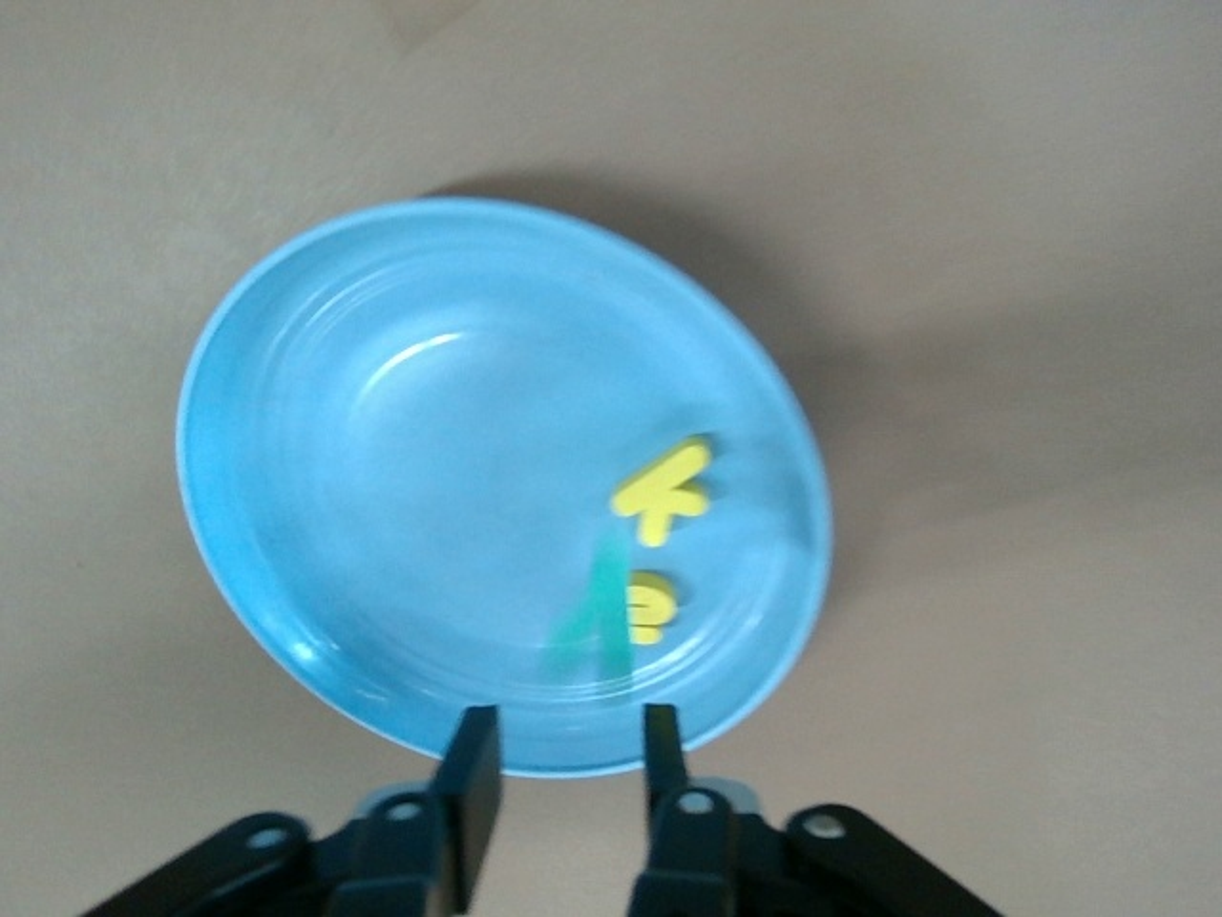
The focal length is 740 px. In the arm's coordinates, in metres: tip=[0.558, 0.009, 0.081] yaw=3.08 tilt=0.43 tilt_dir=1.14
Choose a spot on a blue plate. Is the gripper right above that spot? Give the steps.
Blue plate: at (382, 480)
Where the gripper would land: (625, 542)
Offset right in the picture ≈ -0.078 m
Offset up in the picture ≈ 0.018 m
Picture right, in the arm's axes = (cos(yaw), sin(yaw)) = (cos(3.08), sin(3.08)) = (-0.998, 0.062)
Picture up, in the arm's axes = (-sin(yaw), cos(yaw)) = (-0.062, -0.998)
Move = offset right × picture right + offset up × picture up = -0.078 × (-0.998, 0.062) + 0.018 × (-0.062, -0.998) = (0.077, -0.023) m
New position = tip + move = (0.558, 0.009) + (0.077, -0.023) = (0.635, -0.014) m
Length of the move = √(0.077² + (-0.023)²) = 0.080 m
Lined up (within 0.02 m)? 0.080 ≥ 0.02, so no
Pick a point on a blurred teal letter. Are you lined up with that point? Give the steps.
Blurred teal letter: at (600, 618)
Where the gripper would land: (625, 542)
Offset right in the picture ≈ -0.008 m
Offset up in the picture ≈ -0.031 m
Picture right, in the arm's axes = (cos(yaw), sin(yaw)) = (cos(3.08), sin(3.08)) = (-0.998, 0.062)
Picture up, in the arm's axes = (-sin(yaw), cos(yaw)) = (-0.062, -0.998)
Move = offset right × picture right + offset up × picture up = -0.008 × (-0.998, 0.062) + (-0.031) × (-0.062, -0.998) = (0.010, 0.030) m
New position = tip + move = (0.558, 0.009) + (0.010, 0.030) = (0.568, 0.039) m
Length of the move = √(0.010² + 0.030²) = 0.032 m
Lined up (within 0.02 m)? 0.032 ≥ 0.02, so no
